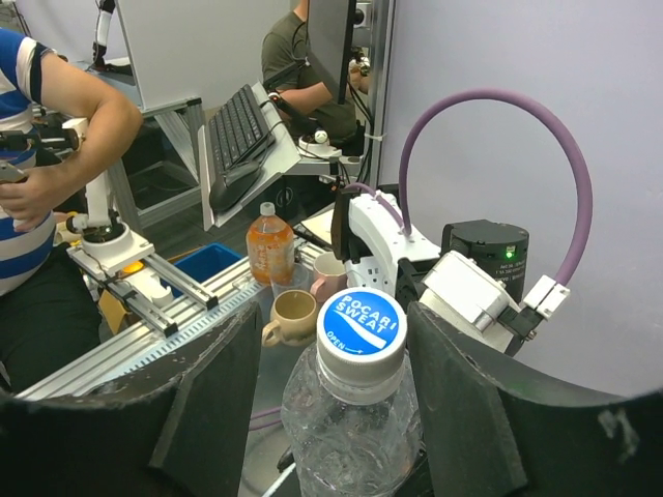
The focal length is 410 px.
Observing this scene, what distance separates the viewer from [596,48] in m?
0.515

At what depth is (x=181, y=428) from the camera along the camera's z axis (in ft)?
0.238

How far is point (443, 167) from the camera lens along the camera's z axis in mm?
727

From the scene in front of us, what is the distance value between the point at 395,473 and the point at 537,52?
23.32 inches

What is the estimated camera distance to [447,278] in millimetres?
219

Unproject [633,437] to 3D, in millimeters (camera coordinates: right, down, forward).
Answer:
(29, 18, 39)

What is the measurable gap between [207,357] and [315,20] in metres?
0.781

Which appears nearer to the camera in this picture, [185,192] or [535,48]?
[535,48]

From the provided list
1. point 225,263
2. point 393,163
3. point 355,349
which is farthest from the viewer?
point 225,263

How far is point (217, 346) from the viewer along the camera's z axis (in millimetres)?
97

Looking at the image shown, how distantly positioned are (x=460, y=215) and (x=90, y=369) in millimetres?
761

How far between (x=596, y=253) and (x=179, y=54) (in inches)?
83.27

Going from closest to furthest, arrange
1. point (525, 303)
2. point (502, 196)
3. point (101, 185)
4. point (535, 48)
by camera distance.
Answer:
1. point (525, 303)
2. point (535, 48)
3. point (502, 196)
4. point (101, 185)

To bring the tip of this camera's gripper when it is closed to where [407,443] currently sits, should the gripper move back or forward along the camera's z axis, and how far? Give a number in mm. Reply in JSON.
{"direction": "forward", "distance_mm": 22}

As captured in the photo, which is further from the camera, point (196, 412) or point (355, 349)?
point (355, 349)

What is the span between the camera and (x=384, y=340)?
0.413ft

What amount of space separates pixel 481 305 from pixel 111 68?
2.915 m

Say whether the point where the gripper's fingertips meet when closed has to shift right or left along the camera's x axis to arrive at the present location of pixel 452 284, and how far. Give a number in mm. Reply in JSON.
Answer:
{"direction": "right", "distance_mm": 64}

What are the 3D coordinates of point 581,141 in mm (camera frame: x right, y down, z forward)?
(350, -159, 571)

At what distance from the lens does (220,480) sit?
9.4cm

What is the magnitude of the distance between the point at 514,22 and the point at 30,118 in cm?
89.8

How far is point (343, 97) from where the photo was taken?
0.592 m

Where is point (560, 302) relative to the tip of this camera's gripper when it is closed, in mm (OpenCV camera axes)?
(116, 6, 54)

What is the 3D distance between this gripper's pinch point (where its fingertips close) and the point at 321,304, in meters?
0.721

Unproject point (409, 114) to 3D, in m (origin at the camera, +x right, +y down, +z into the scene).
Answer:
(0.132, -0.247, 0.722)

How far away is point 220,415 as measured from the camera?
0.095 meters

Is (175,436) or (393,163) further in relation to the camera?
(393,163)
